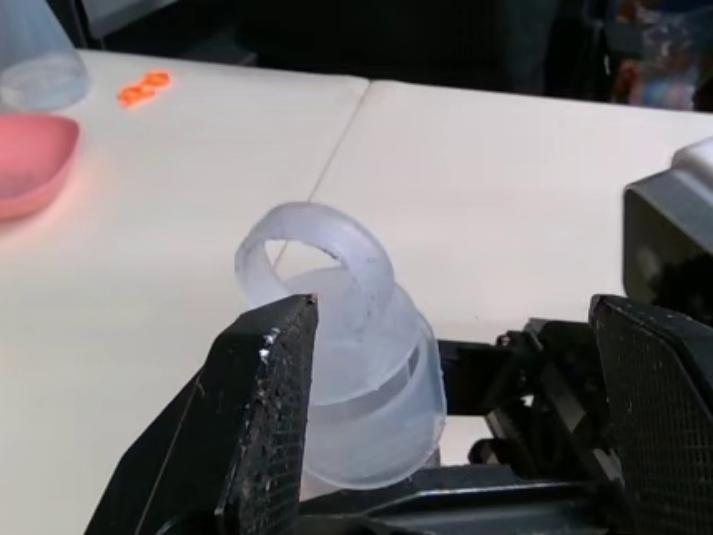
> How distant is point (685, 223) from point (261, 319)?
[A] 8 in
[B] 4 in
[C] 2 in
[B]
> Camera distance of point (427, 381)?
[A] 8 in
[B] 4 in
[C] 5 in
[C]
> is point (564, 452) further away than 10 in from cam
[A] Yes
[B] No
[B]
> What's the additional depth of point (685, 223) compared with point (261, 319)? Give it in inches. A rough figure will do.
2 in
